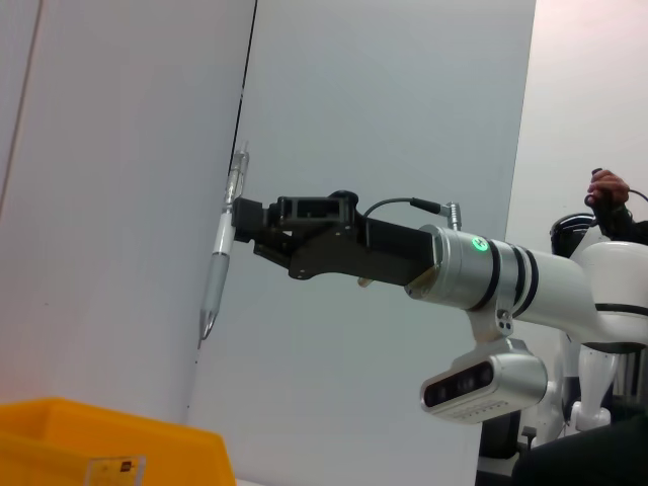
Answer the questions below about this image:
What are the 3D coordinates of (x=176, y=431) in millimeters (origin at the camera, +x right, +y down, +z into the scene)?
(-126, 167, 556)

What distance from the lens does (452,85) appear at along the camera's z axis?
848 mm

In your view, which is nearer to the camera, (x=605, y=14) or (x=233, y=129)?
(x=233, y=129)

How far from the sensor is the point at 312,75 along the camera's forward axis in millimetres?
905

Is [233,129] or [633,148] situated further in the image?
[633,148]

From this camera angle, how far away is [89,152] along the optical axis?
2.021ft

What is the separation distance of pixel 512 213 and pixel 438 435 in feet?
7.18

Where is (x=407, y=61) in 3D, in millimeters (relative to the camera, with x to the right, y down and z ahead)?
(126, -260, 869)

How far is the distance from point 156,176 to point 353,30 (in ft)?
1.22

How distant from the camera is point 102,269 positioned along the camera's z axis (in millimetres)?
660

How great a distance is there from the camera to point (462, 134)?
83.6 cm

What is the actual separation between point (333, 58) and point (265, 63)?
0.343ft

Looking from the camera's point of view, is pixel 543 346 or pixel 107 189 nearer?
pixel 107 189

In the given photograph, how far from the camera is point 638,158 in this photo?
2724 millimetres

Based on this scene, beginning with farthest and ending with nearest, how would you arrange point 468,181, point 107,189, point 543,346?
point 543,346 → point 468,181 → point 107,189

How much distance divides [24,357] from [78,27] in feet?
1.01

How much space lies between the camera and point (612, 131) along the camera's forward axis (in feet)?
9.09

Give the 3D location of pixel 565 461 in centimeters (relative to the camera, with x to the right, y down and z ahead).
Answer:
(47.7, 41.5, 119.9)

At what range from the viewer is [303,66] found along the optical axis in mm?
911

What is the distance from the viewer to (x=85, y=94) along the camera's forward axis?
60.0cm

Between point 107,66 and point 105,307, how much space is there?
253 mm

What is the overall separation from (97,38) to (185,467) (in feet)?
1.35

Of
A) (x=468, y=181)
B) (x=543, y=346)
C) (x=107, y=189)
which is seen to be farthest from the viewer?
(x=543, y=346)
